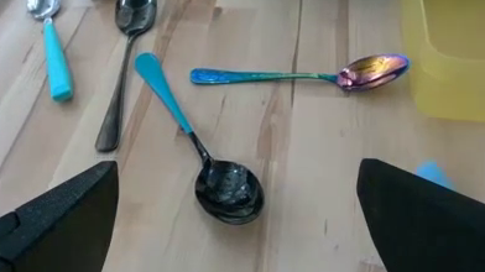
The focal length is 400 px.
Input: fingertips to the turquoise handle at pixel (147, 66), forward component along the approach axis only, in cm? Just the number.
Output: 26.1
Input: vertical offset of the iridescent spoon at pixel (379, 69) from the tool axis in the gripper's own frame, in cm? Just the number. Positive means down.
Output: 2.4
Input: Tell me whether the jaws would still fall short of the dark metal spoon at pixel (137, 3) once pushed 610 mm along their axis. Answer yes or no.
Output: No.
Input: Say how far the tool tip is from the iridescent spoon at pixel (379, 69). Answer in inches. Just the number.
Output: 9.5
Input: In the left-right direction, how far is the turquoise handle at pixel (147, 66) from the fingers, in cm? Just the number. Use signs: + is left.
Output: 6.1
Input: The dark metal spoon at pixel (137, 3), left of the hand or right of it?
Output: left
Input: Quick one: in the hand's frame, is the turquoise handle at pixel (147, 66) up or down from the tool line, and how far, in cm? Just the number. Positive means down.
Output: 3.5
